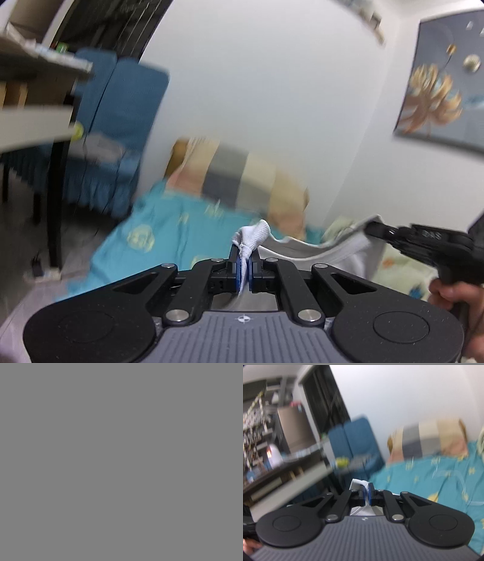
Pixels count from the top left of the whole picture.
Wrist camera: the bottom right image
Which has more distance from the camera: pixel (377, 386) or pixel (458, 481)?
Pixel (377, 386) is the farther one.

Camera-wise, pixel (443, 404) or pixel (296, 451), which is closer?
Pixel (443, 404), it seems.

Now find how far pixel (443, 404) is from pixel (377, 386).
Estimated: 0.762 m.

pixel (386, 417) vs pixel (399, 485), which is further away
Pixel (386, 417), it's more distant.

Give me the range from the camera to pixel (397, 480).
Looks like 0.676 m.

How far do you reckon pixel (296, 451) is from pixel (399, 485)?
1.725 m or so.

